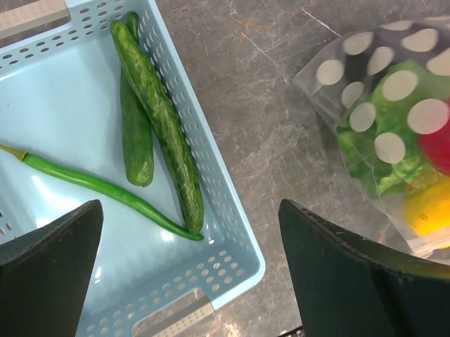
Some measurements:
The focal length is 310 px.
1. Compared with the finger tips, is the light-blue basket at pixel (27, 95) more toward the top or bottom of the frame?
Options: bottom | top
top
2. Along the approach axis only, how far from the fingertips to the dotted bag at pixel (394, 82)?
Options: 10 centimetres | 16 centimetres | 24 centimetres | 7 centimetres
16 centimetres
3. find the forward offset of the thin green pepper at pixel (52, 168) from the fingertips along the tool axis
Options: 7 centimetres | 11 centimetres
11 centimetres
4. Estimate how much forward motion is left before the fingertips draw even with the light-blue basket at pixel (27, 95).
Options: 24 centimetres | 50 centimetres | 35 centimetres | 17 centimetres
17 centimetres
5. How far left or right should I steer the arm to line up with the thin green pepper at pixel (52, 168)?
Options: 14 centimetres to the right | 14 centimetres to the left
14 centimetres to the left
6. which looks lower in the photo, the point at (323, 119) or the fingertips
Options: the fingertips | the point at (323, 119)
the fingertips
